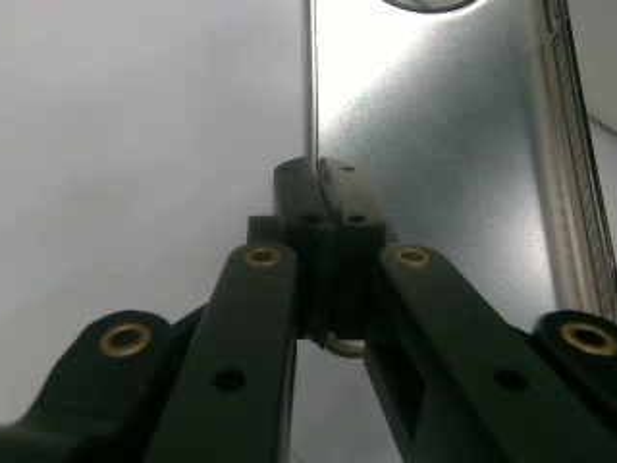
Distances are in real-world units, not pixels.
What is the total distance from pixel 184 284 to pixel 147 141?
0.282ft

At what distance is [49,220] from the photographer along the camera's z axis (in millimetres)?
183

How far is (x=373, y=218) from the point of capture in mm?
87

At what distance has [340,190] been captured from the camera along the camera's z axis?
0.098 metres

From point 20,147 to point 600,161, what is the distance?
1.159 ft

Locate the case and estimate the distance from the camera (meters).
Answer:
(444,164), 0.153 meters

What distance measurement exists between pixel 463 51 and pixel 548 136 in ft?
0.157

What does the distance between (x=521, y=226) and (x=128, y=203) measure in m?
0.168

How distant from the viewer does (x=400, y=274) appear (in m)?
0.074

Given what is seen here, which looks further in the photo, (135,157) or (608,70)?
(608,70)

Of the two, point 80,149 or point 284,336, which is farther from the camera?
point 80,149

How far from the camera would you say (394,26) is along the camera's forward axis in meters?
0.175

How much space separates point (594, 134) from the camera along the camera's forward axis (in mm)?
308

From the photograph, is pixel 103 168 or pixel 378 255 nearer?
pixel 378 255

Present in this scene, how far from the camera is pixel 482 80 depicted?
172 millimetres

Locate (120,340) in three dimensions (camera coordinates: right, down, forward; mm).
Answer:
(-29, 17, 62)

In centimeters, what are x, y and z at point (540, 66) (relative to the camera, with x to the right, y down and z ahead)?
(9.6, -6.9, 17.8)

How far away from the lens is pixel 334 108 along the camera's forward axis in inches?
6.10
